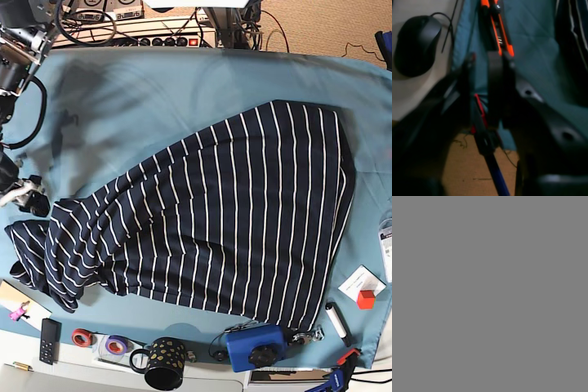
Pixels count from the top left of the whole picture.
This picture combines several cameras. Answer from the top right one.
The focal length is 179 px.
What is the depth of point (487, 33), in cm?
30.9
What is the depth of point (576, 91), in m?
0.29
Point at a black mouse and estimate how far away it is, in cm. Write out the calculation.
Location: (418, 45)
Endpoints: (409, 76), (423, 15)
Size in pixels = sqrt((423 - 409)^2 + (76 - 15)^2) = 63 px
Physical size: about 10.3 cm
Depth = focal length * physical size / size in pixels = 179 * 10.3 / 63 = 29.3 cm
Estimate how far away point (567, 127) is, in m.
0.06
